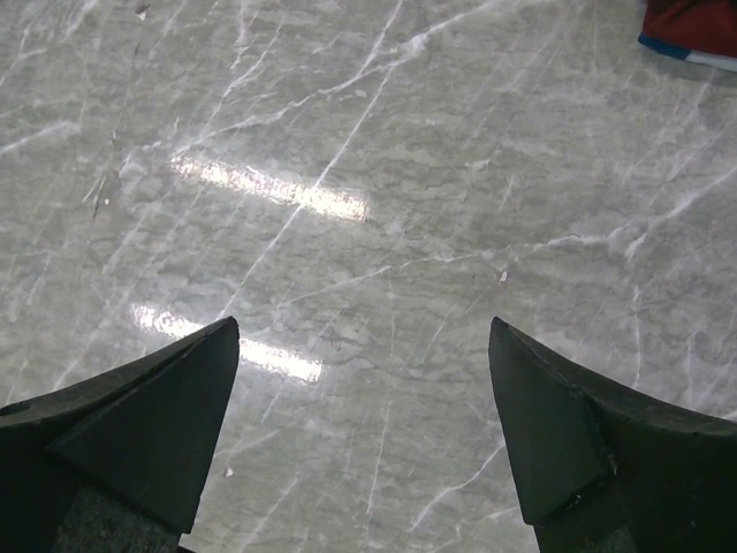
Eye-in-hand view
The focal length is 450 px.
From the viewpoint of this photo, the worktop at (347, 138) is 34.7 centimetres away.
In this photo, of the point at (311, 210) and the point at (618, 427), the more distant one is the point at (311, 210).
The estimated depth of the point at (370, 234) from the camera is 34.3 centimetres.
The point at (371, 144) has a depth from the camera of 34.4 centimetres.
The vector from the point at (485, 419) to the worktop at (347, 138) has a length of 23.4 centimetres.
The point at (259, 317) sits 35.6 centimetres from the camera.
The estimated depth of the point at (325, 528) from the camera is 34.6 centimetres.
